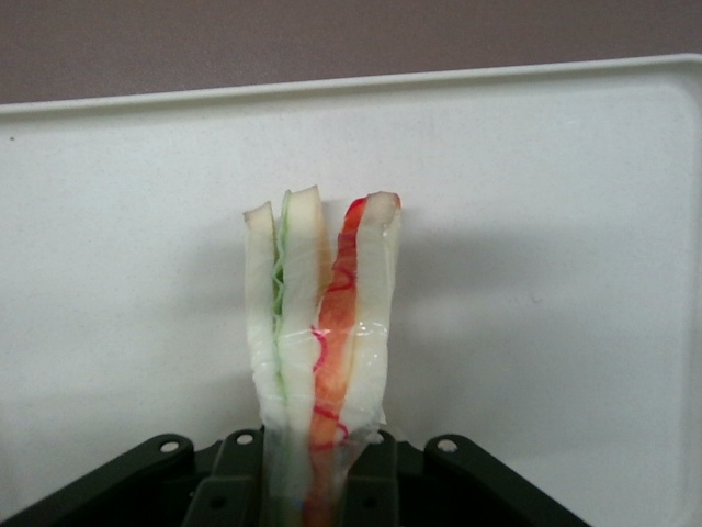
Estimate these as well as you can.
From the lens, the sandwich at column 324, row 318 is about 116 mm away.
The camera is separated from point column 305, row 293 by 119 mm.
From where the picture was taken, point column 656, row 245 is about 212 mm away.
Point column 421, row 335 appears at a camera distance of 208 mm.
In the real scene, the sandwich at column 324, row 318 and point column 421, row 335 are separated by 103 mm, point to point.
Of point column 564, row 141 and point column 285, row 408, the one with the larger depth is point column 564, row 141.
The distance between the lens and point column 91, row 412 is 199 mm.
The depth of point column 134, row 332 is 195 mm.
